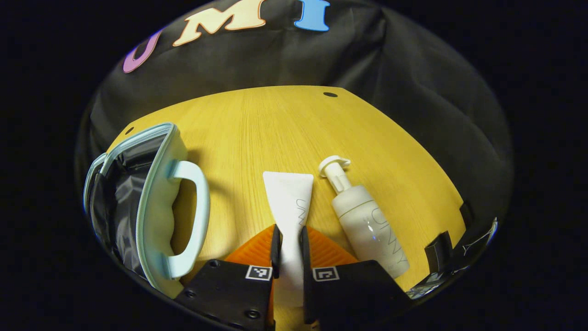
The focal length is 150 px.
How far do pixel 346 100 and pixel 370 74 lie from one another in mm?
279

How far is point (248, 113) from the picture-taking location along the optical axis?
328mm

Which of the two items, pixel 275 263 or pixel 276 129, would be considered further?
pixel 276 129

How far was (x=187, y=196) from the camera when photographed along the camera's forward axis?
0.517 feet

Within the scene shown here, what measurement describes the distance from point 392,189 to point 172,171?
0.299 m

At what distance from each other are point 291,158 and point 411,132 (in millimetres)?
817

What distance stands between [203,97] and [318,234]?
0.645 metres

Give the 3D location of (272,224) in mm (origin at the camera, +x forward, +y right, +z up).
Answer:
(137, -21, -64)

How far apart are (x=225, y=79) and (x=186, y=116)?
23.4cm

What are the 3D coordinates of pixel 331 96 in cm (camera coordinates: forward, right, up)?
(44.8, 13.3, 28.8)

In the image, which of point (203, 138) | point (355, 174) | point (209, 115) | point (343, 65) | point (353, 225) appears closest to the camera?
point (353, 225)

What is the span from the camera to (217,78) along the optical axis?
408 mm

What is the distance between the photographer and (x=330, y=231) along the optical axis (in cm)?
14.6

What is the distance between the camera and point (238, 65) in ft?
1.270

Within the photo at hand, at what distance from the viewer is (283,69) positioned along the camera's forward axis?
0.456m

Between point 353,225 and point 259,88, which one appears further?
point 259,88

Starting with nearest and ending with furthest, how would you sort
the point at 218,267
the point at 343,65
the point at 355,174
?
1. the point at 218,267
2. the point at 355,174
3. the point at 343,65

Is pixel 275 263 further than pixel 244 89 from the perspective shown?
No

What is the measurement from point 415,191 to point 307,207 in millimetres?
200

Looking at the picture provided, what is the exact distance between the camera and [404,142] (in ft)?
0.935

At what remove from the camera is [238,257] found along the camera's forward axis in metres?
0.078

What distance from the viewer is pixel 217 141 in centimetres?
24.7

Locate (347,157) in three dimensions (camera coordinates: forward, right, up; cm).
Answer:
(23.1, 8.9, 2.1)
